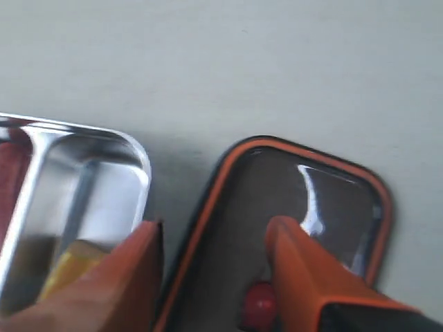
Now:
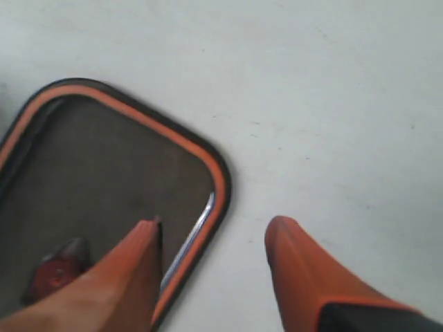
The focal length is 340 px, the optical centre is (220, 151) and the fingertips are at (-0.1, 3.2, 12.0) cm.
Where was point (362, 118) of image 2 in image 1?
out of view
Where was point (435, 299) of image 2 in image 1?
out of view
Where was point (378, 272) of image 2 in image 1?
out of view
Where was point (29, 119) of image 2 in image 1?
[228, 168]
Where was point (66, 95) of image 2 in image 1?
[256, 146]
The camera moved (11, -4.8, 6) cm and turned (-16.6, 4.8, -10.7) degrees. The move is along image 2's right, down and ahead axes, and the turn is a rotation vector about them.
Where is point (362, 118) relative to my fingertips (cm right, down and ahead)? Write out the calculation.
Match in image 1: out of view, so can't triangulate
Depth ≈ 25.0 cm
Right of the camera = (x - centre x) · depth / focal length = (362 - 220) · 25.0 / 340 = 10.4 cm
Down from the camera = (y - centre y) · depth / focal length = (118 - 151) · 25.0 / 340 = -2.4 cm
From the fingertips = (right, down, depth) - fingertips = (10.4, -2.4, 25.0) - (-0.1, 3.2, 12.0) = (10.5, -5.6, 13.0) cm
Would closing now pinch that exact spot? no
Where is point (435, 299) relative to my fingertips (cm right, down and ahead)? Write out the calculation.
Match in image 1: out of view, so can't triangulate
Depth ≈ 26.4 cm
Right of the camera ≈ 16.5 cm
Down from the camera ≈ 11.4 cm
From the fingertips = (right, down, depth) - fingertips = (16.5, 11.4, 26.4) - (-0.1, 3.2, 12.0) = (16.6, 8.2, 14.4) cm
Would closing now pinch that exact spot? no
